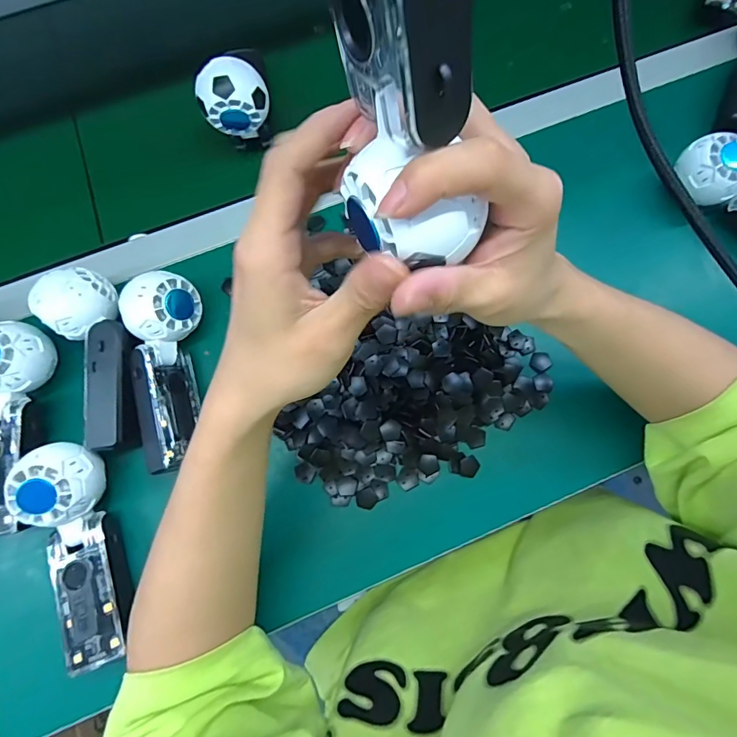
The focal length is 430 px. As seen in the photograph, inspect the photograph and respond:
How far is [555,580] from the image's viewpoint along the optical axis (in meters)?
0.403

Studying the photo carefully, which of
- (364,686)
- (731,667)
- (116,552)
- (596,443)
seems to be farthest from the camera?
(596,443)

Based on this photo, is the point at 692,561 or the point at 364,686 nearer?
the point at 692,561

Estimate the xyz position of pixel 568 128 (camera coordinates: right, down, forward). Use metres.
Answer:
(0.231, -0.276, 0.460)

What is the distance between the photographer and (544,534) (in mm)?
478

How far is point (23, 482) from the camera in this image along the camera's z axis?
0.357 meters

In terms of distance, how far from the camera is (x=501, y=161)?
14.5cm

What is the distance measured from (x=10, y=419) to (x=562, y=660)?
1.466ft

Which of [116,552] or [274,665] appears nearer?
[274,665]

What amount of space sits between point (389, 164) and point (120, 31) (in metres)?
0.881

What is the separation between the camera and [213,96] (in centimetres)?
38.4

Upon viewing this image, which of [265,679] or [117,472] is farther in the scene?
[117,472]

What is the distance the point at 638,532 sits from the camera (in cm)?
34.7

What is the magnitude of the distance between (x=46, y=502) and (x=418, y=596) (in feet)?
1.135

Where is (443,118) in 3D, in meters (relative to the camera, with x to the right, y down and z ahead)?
(0.026, -0.084, 0.138)

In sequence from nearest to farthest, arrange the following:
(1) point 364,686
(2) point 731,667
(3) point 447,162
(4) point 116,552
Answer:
1. (3) point 447,162
2. (2) point 731,667
3. (1) point 364,686
4. (4) point 116,552

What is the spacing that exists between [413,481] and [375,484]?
0.111ft

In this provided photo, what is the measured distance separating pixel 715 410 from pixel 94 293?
1.624ft

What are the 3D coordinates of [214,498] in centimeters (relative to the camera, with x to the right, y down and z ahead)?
(-8.2, 6.9, 25.1)

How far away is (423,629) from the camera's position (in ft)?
1.372

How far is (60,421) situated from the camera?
0.428 metres

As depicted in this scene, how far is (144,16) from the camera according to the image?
28.81 inches

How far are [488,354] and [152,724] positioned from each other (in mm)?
341
